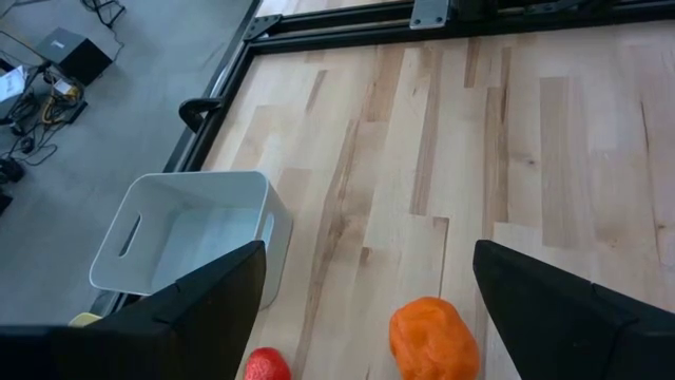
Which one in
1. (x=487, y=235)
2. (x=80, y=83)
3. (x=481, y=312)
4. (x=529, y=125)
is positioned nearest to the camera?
(x=481, y=312)

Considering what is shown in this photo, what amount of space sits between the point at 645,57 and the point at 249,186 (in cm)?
47.7

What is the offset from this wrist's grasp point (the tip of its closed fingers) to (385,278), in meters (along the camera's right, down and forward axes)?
(0.036, 0.068, 0.242)

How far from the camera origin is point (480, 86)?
16.94 inches

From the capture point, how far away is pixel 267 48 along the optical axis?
23.10 inches

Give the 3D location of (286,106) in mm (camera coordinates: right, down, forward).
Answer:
(-83, -133, 519)

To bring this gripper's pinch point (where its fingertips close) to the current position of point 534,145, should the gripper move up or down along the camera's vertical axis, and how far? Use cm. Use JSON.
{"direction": "up", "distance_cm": 7.2}

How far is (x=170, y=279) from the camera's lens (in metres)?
0.425

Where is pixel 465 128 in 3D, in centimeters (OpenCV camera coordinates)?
(14.9, -7.8, 40.8)

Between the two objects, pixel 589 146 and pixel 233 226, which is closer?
pixel 589 146

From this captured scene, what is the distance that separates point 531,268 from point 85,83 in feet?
10.793

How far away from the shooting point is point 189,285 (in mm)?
73

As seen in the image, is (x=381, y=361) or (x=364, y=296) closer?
(x=381, y=361)

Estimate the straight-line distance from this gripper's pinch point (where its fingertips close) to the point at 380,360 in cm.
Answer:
24.9

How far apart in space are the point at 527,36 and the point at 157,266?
0.571 metres

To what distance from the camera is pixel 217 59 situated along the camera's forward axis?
2267mm

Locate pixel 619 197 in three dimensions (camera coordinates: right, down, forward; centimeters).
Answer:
(26.5, 0.4, 32.1)

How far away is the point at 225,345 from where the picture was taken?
78mm

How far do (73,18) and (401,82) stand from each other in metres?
4.046

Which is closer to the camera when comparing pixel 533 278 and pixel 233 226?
pixel 533 278

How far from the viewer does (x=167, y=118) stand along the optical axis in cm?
212.7

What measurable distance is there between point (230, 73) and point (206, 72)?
1.905m

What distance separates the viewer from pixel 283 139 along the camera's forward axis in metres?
0.486

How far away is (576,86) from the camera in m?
0.391

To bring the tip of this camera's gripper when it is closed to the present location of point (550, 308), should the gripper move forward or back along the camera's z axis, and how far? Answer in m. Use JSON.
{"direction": "back", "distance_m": 0.036}

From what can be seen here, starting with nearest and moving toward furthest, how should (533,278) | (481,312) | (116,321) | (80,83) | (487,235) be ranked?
(116,321), (533,278), (481,312), (487,235), (80,83)

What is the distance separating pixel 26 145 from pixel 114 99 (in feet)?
2.400
